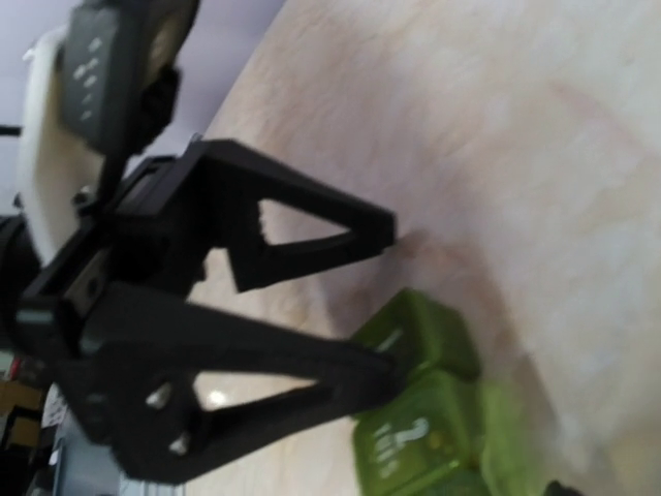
In this photo, of pixel [308, 110] and pixel [436, 432], the one closer to the camera is pixel [436, 432].
In this photo, of pixel [370, 238] and pixel [42, 185], the one closer to the camera is pixel [42, 185].
In this photo, of the containers at [434, 413] and pixel [474, 269], the one closer to the camera is the containers at [434, 413].
